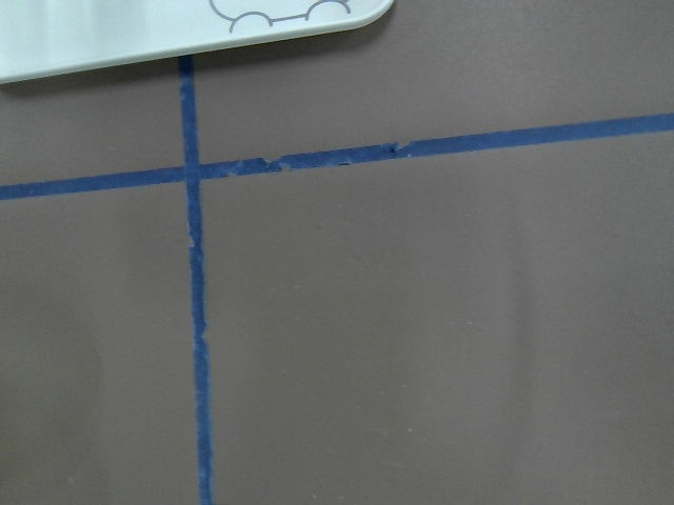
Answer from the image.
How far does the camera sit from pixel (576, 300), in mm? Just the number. 278
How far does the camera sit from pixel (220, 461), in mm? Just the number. 298
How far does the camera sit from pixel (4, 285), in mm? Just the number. 326
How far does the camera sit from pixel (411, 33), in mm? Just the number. 301
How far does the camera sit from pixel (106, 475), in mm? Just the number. 307
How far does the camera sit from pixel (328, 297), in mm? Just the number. 297
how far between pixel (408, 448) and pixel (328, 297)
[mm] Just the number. 100
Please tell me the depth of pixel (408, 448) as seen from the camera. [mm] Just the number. 284
